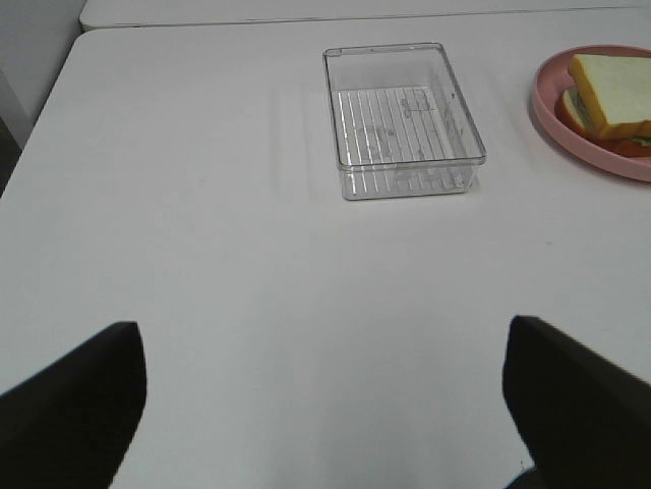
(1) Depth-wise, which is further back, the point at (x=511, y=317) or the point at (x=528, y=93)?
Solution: The point at (x=528, y=93).
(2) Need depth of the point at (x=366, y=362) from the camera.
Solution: Approximately 37.4 cm.
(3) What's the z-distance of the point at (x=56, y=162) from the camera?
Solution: Approximately 51.8 cm.
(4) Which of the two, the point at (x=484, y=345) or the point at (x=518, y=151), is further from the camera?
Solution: The point at (x=518, y=151).
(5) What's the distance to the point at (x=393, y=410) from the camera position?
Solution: Approximately 35.1 cm.
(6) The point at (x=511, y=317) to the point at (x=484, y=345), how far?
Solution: Approximately 3.6 cm.
